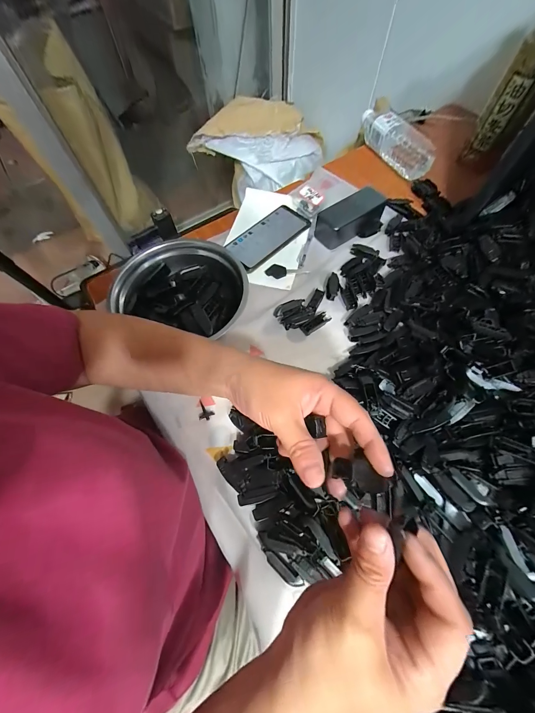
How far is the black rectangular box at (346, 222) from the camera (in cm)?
49.3
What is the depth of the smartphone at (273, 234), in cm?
50.7
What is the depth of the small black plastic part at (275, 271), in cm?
48.0
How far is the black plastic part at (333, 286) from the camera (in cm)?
46.0
